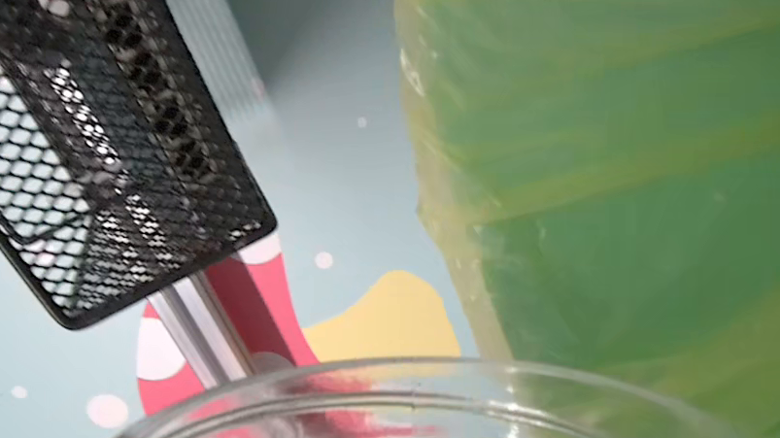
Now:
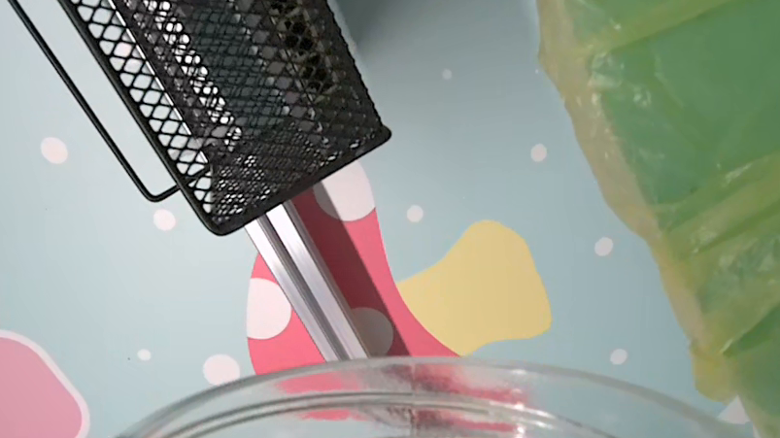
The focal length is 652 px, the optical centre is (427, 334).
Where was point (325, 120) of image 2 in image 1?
[202, 210]
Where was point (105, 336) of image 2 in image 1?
out of view
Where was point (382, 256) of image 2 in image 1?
[287, 301]
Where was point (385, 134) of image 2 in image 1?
[271, 224]
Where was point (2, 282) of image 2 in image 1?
out of view
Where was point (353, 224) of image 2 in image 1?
[257, 268]
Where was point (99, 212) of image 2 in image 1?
out of view
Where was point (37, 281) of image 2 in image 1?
out of view
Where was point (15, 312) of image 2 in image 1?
out of view
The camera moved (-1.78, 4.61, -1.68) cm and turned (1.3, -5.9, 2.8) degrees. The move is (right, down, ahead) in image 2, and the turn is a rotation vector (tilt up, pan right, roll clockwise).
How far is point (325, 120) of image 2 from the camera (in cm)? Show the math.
In image 1: (202, 210)
Lens distortion: small, but non-square pixels can throw off triangulation
Estimated depth ~ 26.2 cm
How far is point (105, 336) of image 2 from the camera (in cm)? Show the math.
In image 1: out of view, so can't triangulate
Estimated depth ~ 48.0 cm
